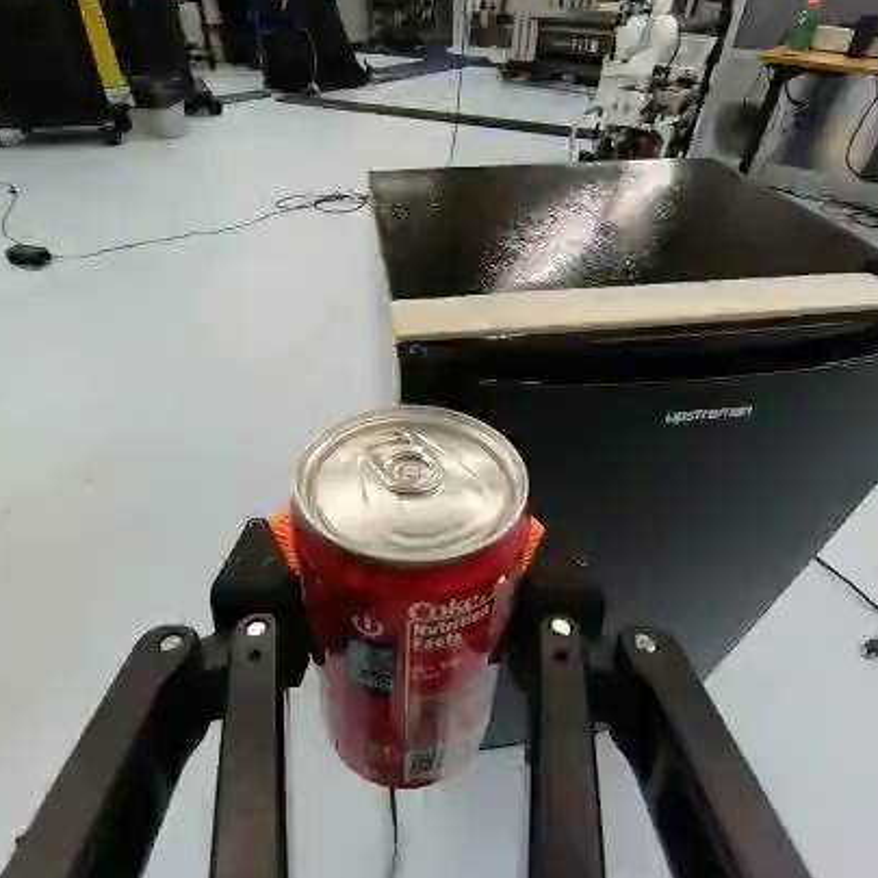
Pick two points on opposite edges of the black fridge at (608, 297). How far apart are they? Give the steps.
True size ~ 57.1 cm
Edges: (457, 169), (854, 506)
Size in the image = sqrt((854 - 457)**2 + (506 - 169)**2) = 521 px
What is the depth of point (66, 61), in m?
3.317
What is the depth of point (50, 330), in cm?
181.5
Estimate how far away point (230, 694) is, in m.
0.111
